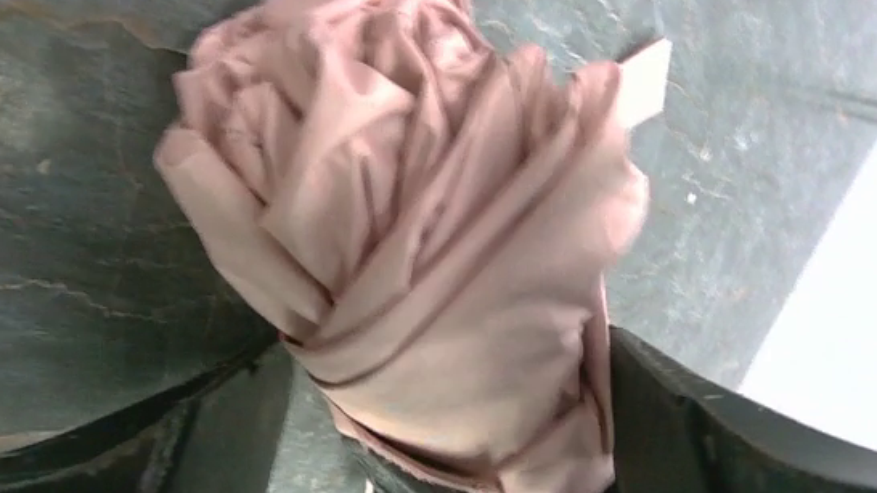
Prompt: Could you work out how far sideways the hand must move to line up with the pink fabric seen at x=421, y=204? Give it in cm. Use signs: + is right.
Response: -0.2

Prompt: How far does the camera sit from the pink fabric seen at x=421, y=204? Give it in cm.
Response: 10.2

